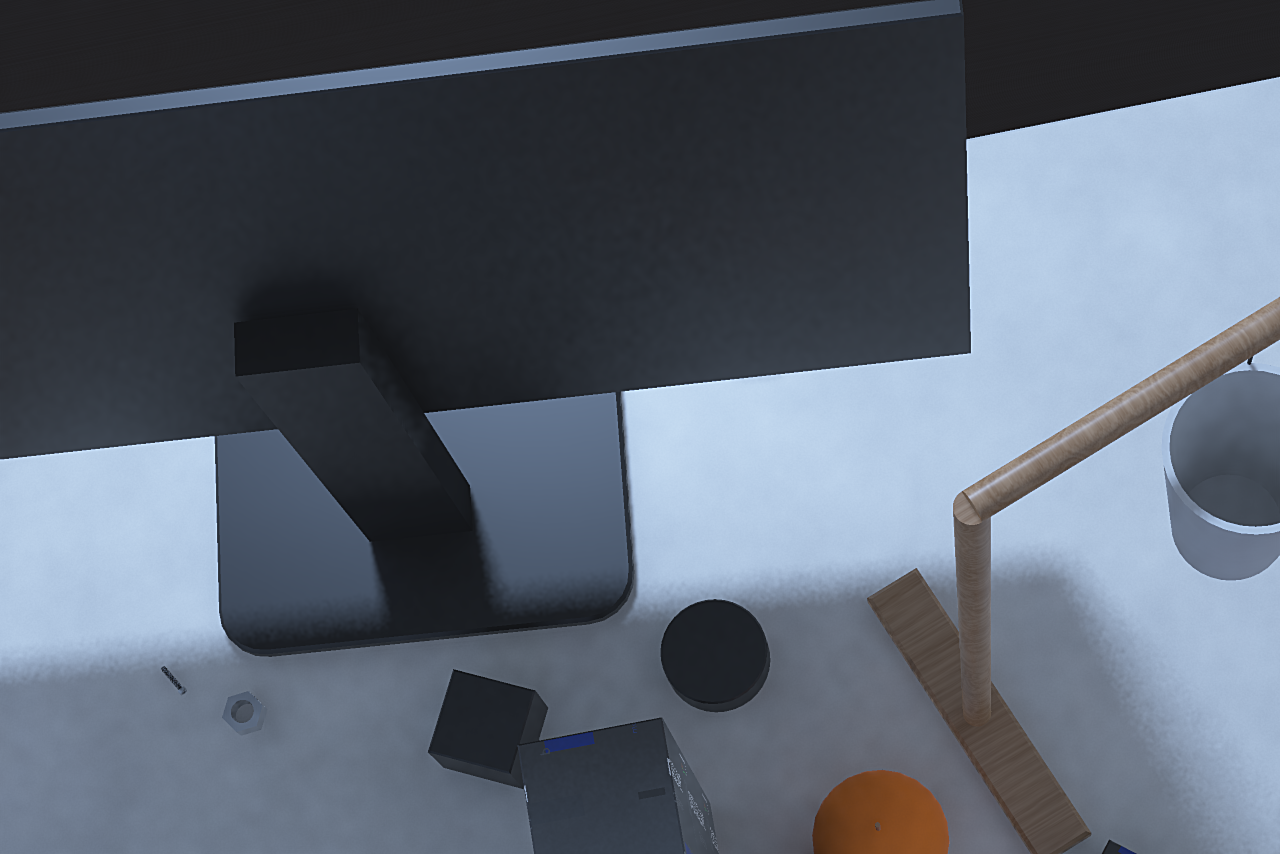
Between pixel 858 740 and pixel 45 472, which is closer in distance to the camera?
pixel 858 740

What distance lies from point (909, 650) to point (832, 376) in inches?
6.17

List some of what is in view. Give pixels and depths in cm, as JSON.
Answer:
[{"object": "nut", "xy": [236, 704], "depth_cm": 142.2}, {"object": "cylinder", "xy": [715, 655], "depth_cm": 138.3}]

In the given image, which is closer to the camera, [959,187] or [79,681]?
[959,187]

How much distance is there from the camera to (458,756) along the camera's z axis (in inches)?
53.59

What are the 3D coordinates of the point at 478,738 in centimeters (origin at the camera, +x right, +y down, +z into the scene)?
(-8.1, 15.5, 136.3)

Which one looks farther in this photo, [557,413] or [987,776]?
[557,413]

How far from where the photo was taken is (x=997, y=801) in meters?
1.361

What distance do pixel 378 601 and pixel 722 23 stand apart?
54.1 centimetres

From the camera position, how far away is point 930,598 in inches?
54.68

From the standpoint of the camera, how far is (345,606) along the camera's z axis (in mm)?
1428

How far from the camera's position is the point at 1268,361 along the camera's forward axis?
141.8 cm

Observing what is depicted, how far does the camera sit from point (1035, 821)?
1348 mm

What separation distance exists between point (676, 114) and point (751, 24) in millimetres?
64

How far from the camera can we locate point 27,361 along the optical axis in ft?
4.005

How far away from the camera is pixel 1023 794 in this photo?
4.439ft

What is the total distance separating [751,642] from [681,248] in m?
0.299

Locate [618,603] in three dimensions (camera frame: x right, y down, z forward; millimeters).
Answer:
(-11, 91, 1411)
